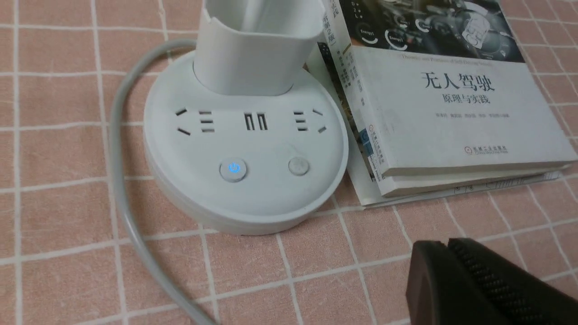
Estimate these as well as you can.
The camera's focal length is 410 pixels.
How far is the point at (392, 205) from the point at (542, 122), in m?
roughly 0.169 meters
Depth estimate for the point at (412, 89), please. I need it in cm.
roughly 33.3 centimeters
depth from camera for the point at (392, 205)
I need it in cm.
roughly 31.7 centimeters
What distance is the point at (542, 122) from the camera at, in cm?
roughly 36.7 centimeters
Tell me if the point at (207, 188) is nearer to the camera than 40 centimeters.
yes
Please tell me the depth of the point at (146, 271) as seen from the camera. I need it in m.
roughly 0.244 meters
